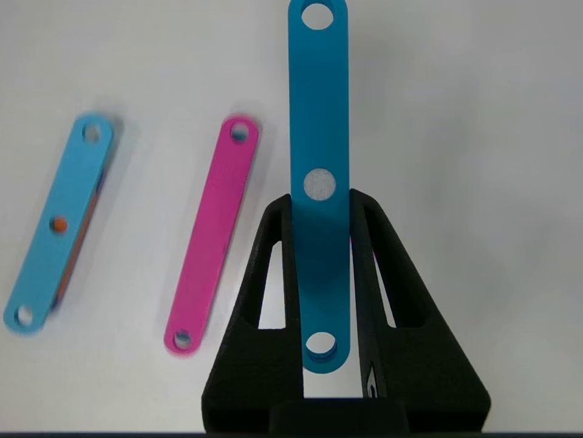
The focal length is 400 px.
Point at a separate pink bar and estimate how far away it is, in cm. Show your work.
Location: (234, 154)
Edge pixels: (178, 354), (245, 116)
Size in pixels = √((245 − 178)² + (354 − 116)²) = 247 px
Physical size ≈ 12.8 cm
Distance from the camera = focal length × physical size / size in pixels = 400 × 12.8 / 247 = 20.7 cm
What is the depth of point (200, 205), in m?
0.20
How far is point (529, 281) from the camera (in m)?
0.23
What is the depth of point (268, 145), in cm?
21.6
